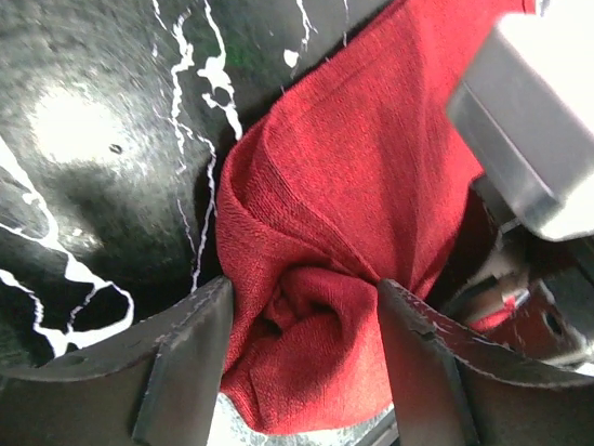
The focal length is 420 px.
Identify the one closer to the camera: the point at [515, 67] or the point at [326, 326]. Format: JSON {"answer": "point at [515, 67]"}
Estimate the camera's range to the point at [407, 42]. Use mm. A rough figure will do. Format: JSON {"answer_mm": 182}
What is the depth value of the napkin at pixel [318, 219] (mm)? A rough figure will do. Format: JSON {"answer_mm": 153}
